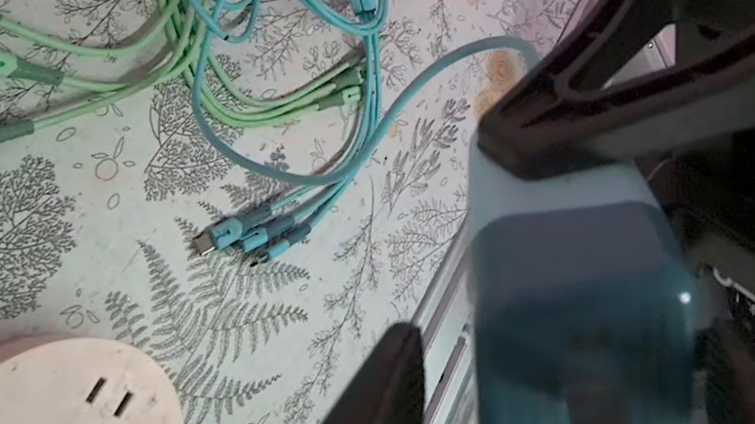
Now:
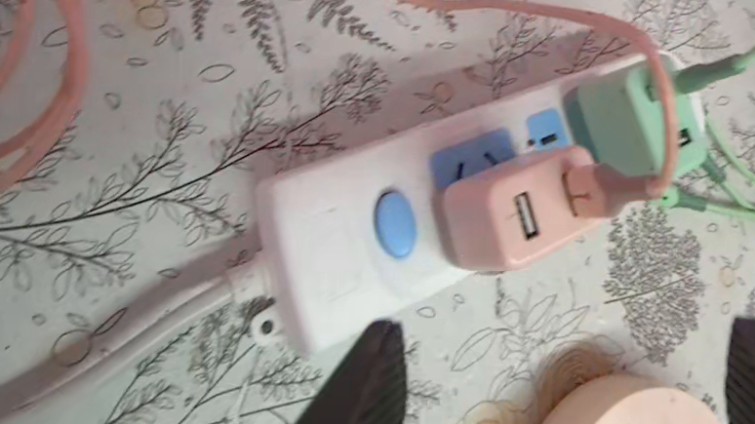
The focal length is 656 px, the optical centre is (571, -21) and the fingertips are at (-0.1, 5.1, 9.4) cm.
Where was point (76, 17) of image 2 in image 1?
out of view
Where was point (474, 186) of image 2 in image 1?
out of view
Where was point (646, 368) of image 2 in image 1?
[4, 331]
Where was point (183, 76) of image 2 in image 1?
out of view
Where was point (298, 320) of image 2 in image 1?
out of view
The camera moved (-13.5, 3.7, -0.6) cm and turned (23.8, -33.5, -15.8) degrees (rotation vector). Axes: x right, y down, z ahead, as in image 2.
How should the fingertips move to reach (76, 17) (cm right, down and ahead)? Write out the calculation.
Same point in image 1: out of view, so can't triangulate
Estimated depth ≈ 18.4 cm
Right of the camera = (x − centre x) × depth / focal length = (76 − 571) × 18.4 / 656 = -13.9 cm
Down from the camera = (y − centre y) × depth / focal length = (17 − (-21)) × 18.4 / 656 = 1.1 cm
Offset = (right, down, depth) − fingertips = (-13.9, 1.1, 18.4) − (-0.1, 5.1, 9.4) = (-13.8, -4.0, 9.0) cm
Between the fingers? no
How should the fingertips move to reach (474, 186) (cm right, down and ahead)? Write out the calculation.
Same point in image 1: out of view, so can't triangulate
Estimated depth ≈ 20.1 cm
Right of the camera ≈ -2.9 cm
Down from the camera ≈ 5.9 cm
Offset = (right, down, depth) − fingertips = (-2.9, 5.9, 20.1) − (-0.1, 5.1, 9.4) = (-2.8, 0.8, 10.7) cm
Between the fingers? no
